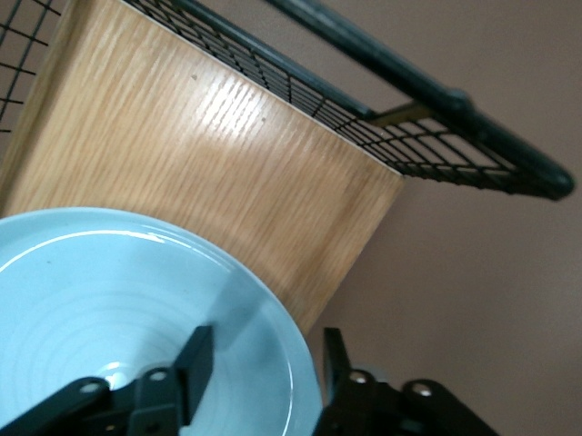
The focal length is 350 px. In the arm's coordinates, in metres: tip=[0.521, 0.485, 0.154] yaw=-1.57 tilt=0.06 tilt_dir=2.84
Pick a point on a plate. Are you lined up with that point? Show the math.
Plate: pixel (107, 290)
Spot straight below the gripper: (270, 347)
Error right in the picture ≈ -0.070 m
Error up in the picture ≈ 0.031 m
Picture right, in the arm's axes = (cos(yaw), sin(yaw)) = (cos(-1.57), sin(-1.57)) = (0.001, -1.000)
Picture up, in the arm's axes = (-sin(yaw), cos(yaw)) = (1.000, 0.001)
Move = error right * picture right + error up * picture up = -0.070 * (0.001, -1.000) + 0.031 * (1.000, 0.001) = (0.031, 0.070) m
New position = tip + move = (0.521, 0.485) + (0.031, 0.070) = (0.552, 0.555) m
Distance to move = sqrt(0.031^2 + 0.070^2) = 0.077 m
Lined up (within 0.02 m)? 0.077 >= 0.02, so no
